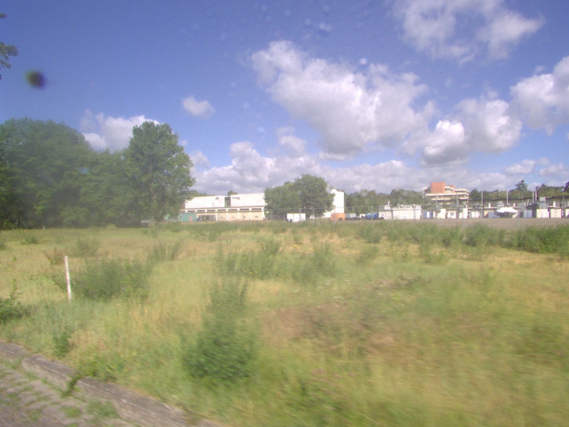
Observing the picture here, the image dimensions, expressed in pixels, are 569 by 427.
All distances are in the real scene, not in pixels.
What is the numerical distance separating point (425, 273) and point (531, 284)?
2.10 m

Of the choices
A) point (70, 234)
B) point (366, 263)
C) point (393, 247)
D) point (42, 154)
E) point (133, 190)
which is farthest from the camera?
point (42, 154)

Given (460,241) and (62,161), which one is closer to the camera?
(460,241)

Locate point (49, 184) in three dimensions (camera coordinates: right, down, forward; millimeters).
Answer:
(-28869, -3358, 44492)

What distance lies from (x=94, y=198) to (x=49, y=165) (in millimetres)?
7290

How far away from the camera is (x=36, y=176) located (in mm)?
45374

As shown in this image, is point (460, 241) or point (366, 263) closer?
point (366, 263)

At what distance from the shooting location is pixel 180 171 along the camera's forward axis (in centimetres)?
3800

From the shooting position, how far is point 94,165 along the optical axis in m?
45.7

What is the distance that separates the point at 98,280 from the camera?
5.75 metres

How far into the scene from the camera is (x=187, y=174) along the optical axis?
38668mm

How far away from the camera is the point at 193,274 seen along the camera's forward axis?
8.39m

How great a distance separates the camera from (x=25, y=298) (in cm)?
634

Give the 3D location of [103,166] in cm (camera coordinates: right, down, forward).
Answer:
(-2243, -554, 4467)

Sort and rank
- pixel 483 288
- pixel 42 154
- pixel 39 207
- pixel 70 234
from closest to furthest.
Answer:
pixel 483 288 < pixel 70 234 < pixel 39 207 < pixel 42 154

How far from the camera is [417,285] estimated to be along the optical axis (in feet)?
22.4

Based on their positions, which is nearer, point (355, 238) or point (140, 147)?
point (355, 238)

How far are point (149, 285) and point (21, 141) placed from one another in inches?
2506

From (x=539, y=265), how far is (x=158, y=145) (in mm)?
39196

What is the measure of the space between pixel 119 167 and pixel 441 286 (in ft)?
135

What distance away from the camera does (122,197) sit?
37.7 m

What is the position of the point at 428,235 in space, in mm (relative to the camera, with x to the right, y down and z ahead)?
(5813, 875, 13828)

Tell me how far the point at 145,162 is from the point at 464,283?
117 feet
